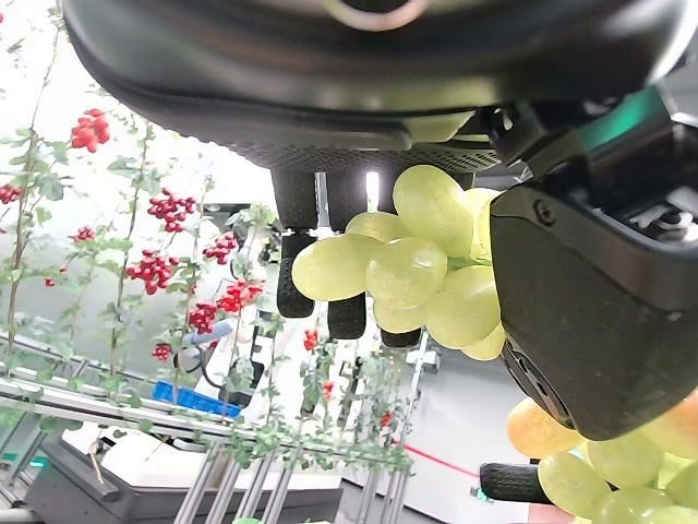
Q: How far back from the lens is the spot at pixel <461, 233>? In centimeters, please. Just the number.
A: 10.6
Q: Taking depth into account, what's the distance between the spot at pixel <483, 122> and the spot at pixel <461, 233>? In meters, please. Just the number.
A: 0.043
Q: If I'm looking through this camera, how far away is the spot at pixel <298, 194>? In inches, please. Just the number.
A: 5.3
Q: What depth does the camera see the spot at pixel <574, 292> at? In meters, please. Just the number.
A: 0.064
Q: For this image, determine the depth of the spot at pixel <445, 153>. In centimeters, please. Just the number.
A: 8.9
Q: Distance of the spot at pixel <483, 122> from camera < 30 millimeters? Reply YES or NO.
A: NO.
